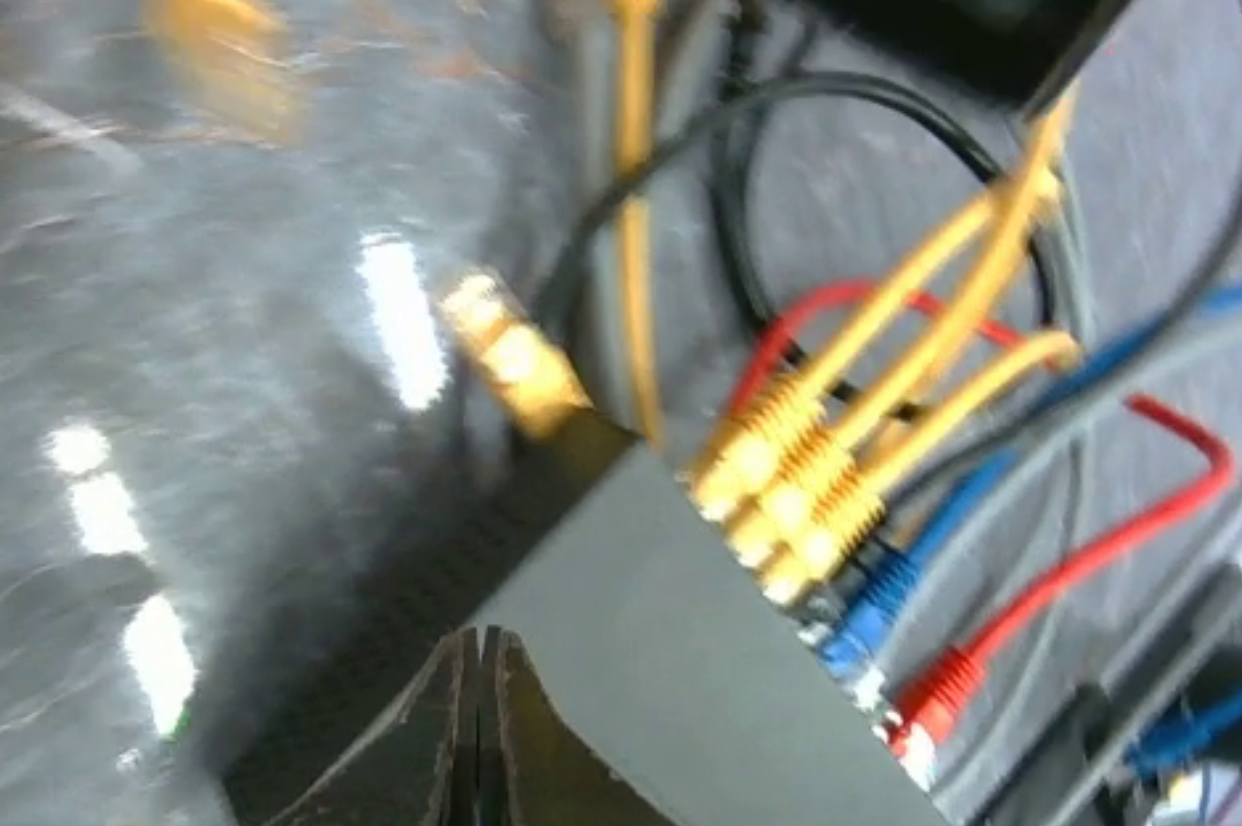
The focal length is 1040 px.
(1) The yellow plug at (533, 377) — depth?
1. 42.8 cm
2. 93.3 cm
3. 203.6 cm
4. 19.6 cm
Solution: 4.
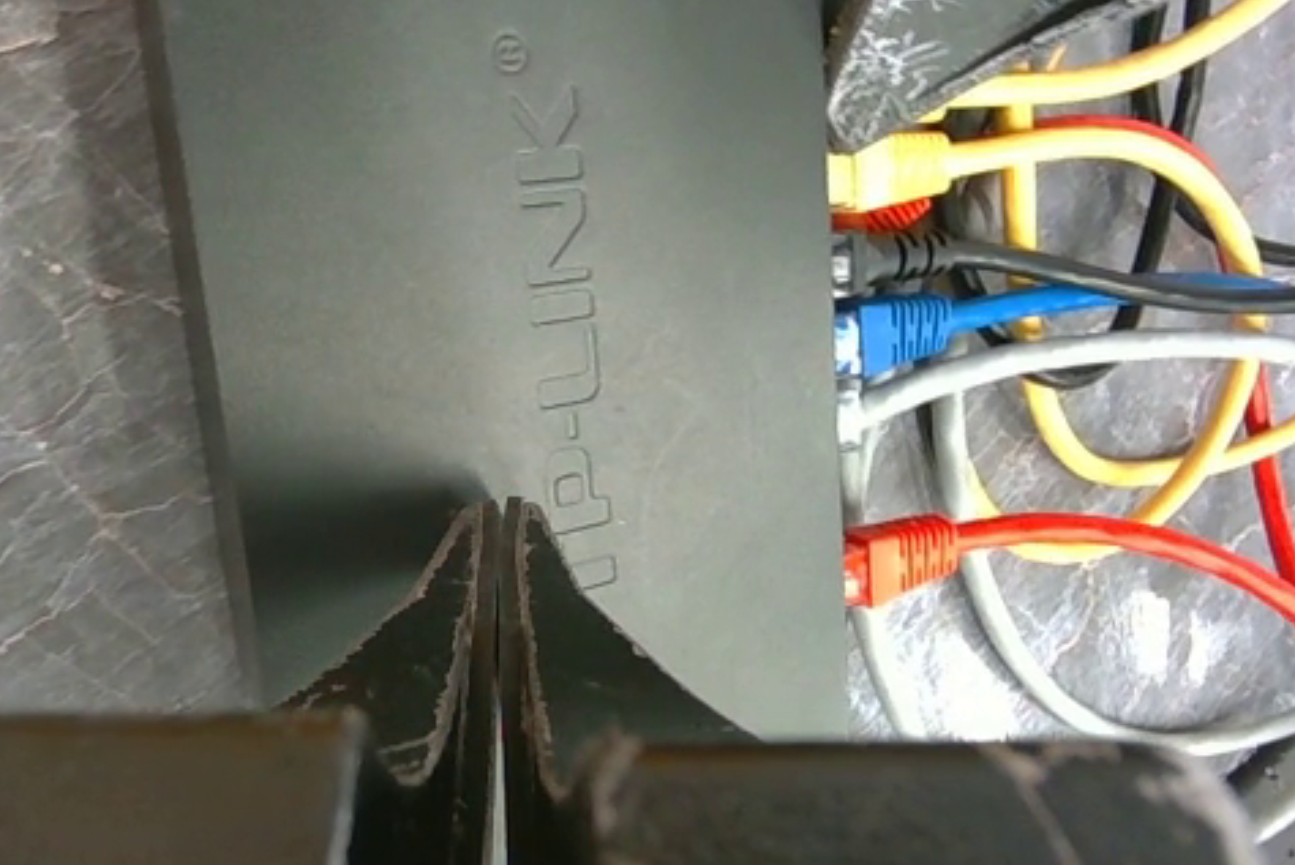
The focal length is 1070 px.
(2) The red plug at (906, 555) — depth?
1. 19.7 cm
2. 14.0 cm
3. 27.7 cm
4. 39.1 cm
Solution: 1.
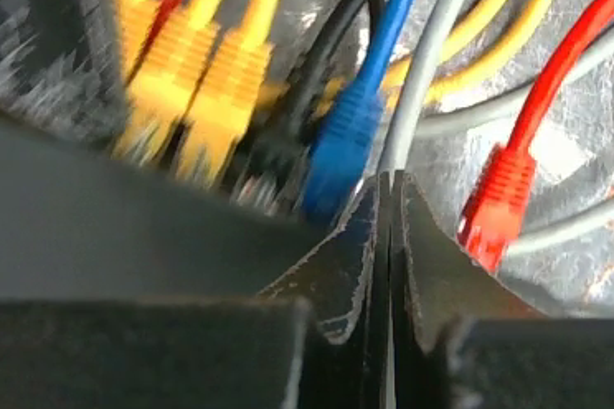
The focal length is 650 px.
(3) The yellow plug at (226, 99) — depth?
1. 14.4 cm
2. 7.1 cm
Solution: 1.
